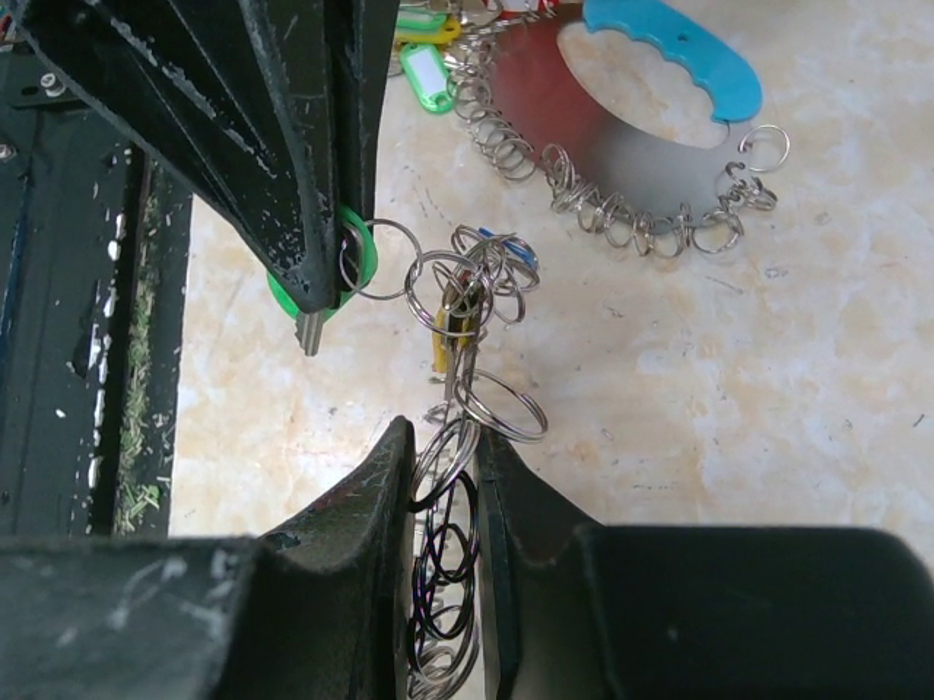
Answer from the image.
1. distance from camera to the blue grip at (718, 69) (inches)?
~12.1 inches
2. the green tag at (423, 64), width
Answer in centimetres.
~2.1 centimetres
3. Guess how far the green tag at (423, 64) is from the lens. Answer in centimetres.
~32.7 centimetres
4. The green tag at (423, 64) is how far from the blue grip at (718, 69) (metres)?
~0.163 metres
